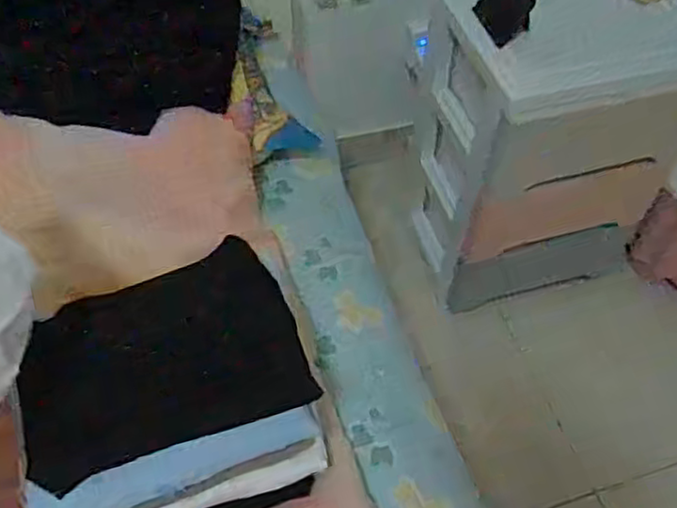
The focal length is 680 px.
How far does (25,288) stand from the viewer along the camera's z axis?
505mm

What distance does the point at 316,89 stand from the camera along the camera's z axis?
130.7 cm

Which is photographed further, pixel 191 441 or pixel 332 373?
pixel 332 373

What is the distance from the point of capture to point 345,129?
1310 millimetres

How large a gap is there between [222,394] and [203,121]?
0.338m

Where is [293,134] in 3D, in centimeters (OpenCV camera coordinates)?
(-5.4, -14.7, 86.4)

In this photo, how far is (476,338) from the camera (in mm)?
1277

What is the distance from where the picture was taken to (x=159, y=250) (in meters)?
0.720

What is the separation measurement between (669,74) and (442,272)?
498mm

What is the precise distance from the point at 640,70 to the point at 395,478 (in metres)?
0.807

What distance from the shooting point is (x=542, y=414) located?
1216 mm

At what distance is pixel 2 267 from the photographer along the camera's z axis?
0.493m

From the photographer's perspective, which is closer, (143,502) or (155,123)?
(143,502)

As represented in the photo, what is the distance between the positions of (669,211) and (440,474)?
73.4 centimetres

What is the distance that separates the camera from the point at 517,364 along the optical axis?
1239mm

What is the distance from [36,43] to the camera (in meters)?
0.792

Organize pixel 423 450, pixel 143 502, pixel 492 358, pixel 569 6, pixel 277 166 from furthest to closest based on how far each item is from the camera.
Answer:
pixel 492 358 → pixel 569 6 → pixel 277 166 → pixel 423 450 → pixel 143 502

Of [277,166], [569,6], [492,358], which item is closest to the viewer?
[277,166]

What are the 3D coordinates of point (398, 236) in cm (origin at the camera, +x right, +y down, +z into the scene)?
(12.3, -3.1, 135.3)

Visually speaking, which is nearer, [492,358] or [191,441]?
[191,441]

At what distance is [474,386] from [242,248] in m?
0.814

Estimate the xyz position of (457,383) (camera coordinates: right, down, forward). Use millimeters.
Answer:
(242, 263, 1339)

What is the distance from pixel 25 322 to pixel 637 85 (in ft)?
3.272
